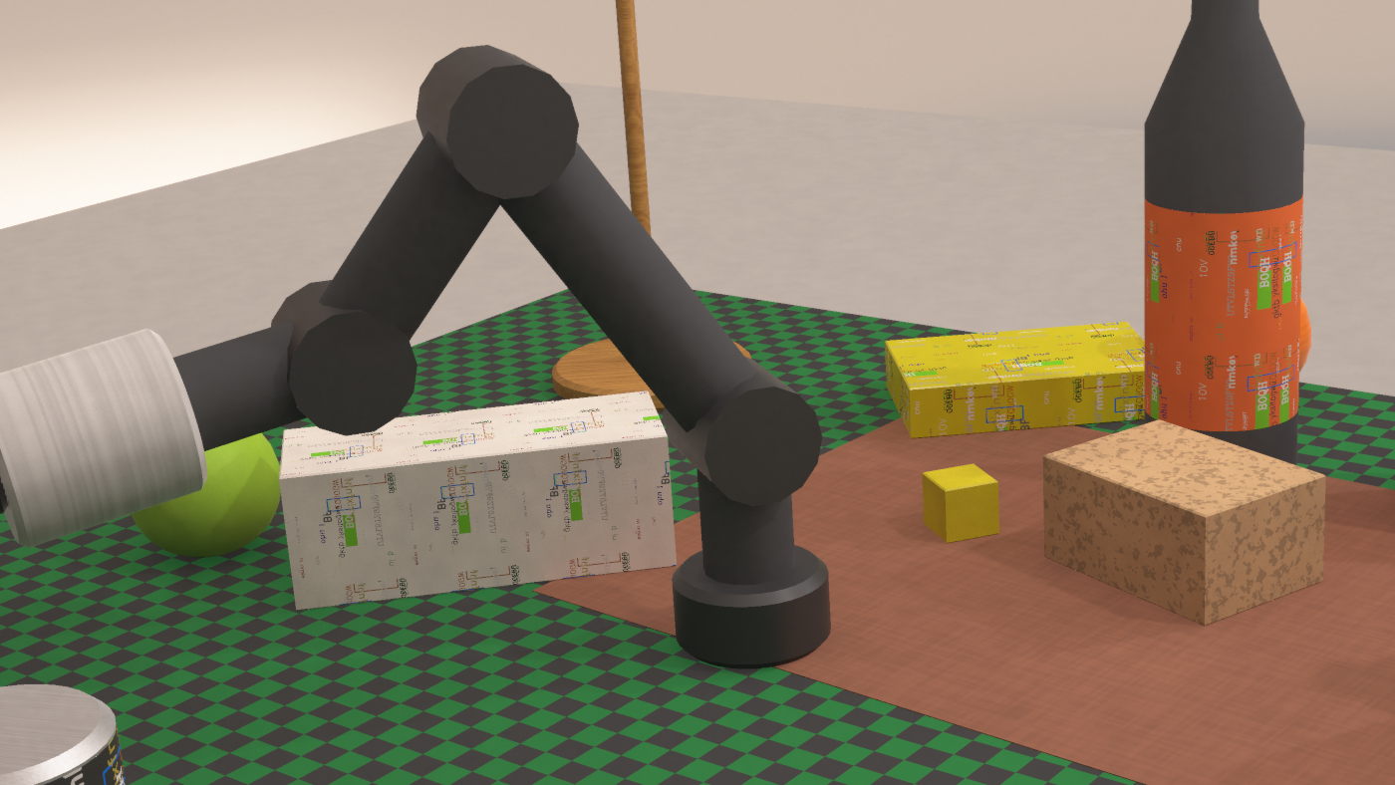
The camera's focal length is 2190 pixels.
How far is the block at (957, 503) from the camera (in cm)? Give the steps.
Physical size ~ 3.6 cm
Edge pixels: (924, 505), (997, 501)
Size in pixels = sqrt((997 - 924)**2 + (505 - 501)**2) = 73 px
Distance = focal length * physical size / size in pixels = 2190 * 3.6 / 73 = 108.0 cm
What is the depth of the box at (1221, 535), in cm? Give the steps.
Physical size ~ 13.2 cm
Edge pixels: (1043, 476), (1322, 569)
Size in pixels = sqrt((1322 - 1043)**2 + (569 - 476)**2) = 294 px
Distance = focal length * physical size / size in pixels = 2190 * 13.2 / 294 = 98.3 cm
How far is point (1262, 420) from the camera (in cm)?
107.8
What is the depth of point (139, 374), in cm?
85.9
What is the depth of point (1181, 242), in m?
1.058
